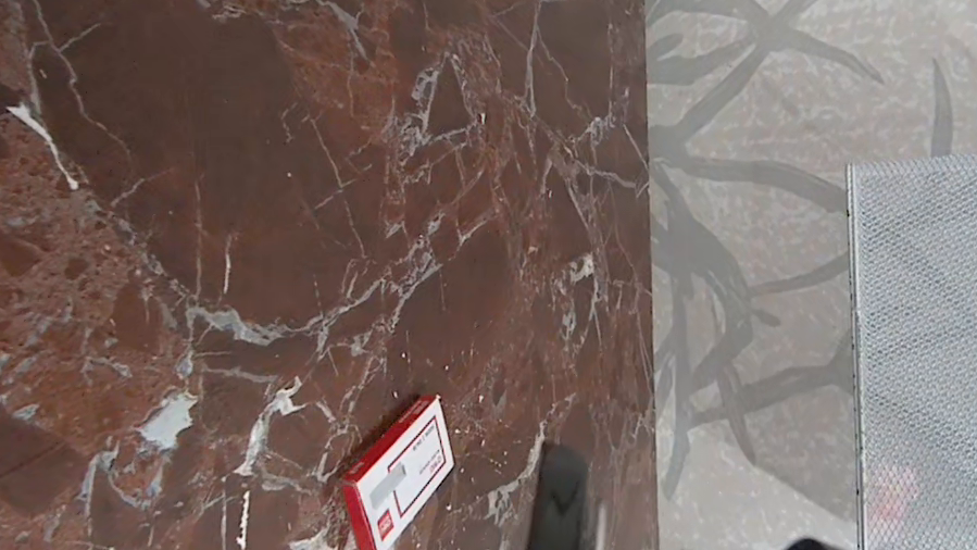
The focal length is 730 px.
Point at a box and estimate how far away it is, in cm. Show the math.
Location: (408, 460)
Endpoints: (353, 529), (444, 421)
Size in pixels = sqrt((444 - 353)**2 + (529 - 421)**2) = 141 px
Actual size ~ 7.0 cm
Distance from the camera = focal length * actual size / size in pixels = 730 * 7.0 / 141 = 36.2 cm
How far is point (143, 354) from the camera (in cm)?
24.1
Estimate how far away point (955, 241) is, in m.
0.599
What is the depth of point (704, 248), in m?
0.791
